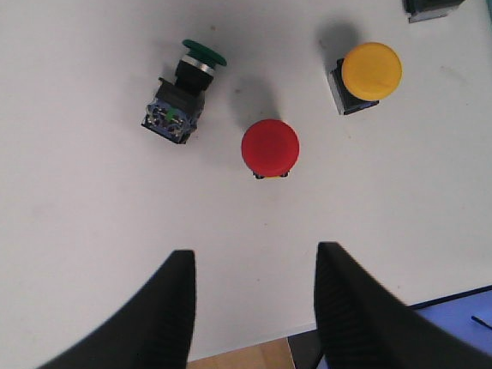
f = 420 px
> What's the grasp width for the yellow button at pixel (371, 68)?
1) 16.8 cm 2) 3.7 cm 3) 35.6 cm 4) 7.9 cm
2)
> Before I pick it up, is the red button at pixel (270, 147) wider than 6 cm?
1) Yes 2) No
2)
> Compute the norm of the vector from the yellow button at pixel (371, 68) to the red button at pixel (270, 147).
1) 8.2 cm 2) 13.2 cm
1)
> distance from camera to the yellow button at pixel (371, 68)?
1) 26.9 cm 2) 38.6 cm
1)
